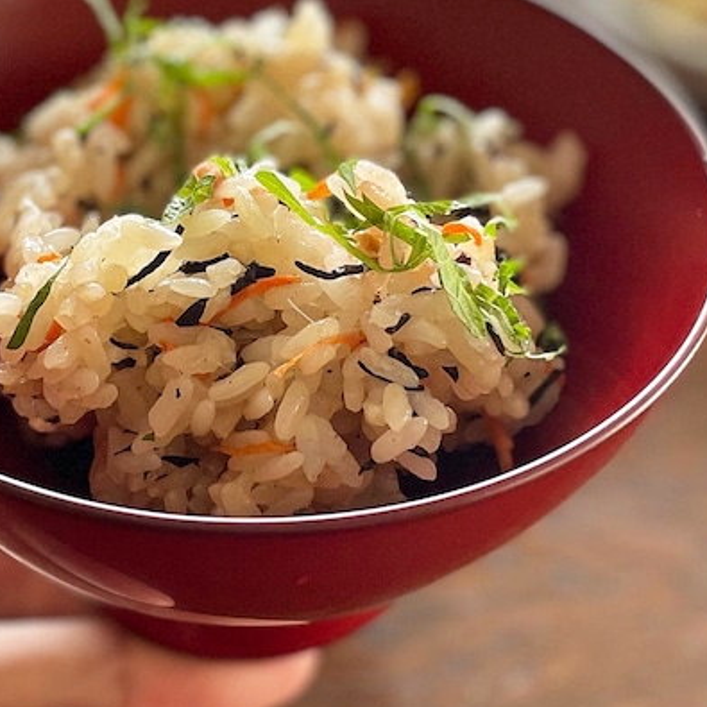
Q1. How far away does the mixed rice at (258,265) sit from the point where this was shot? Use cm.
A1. ~25.6 centimetres

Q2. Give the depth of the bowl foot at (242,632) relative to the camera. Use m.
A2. ~0.287 metres

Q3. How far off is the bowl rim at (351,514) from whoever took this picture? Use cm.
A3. ~23.5 centimetres

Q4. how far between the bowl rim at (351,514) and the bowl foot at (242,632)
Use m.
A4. ~0.058 metres

